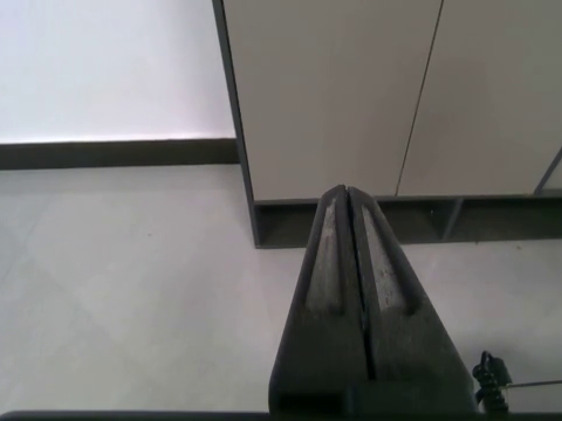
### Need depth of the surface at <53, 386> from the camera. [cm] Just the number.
47

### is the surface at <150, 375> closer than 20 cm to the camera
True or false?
false

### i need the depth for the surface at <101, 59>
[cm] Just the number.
60

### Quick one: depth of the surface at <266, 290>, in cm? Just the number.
54

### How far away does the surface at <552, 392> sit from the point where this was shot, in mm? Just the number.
425

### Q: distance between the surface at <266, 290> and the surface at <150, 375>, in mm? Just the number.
176

